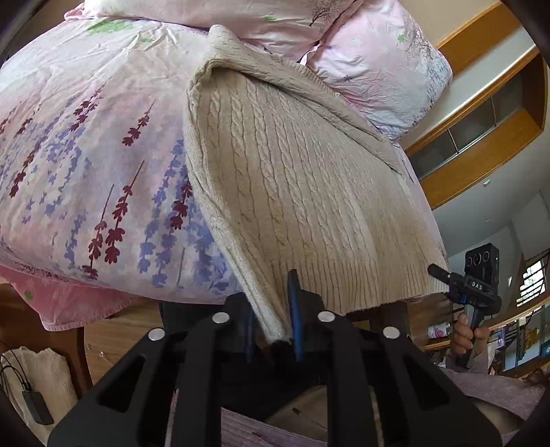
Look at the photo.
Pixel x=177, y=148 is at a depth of 140 mm.
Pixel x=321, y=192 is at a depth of 210 mm.
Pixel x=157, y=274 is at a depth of 102 mm.
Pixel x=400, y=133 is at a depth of 585 mm.
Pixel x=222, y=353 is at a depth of 64 mm.
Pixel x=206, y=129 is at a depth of 155 mm.
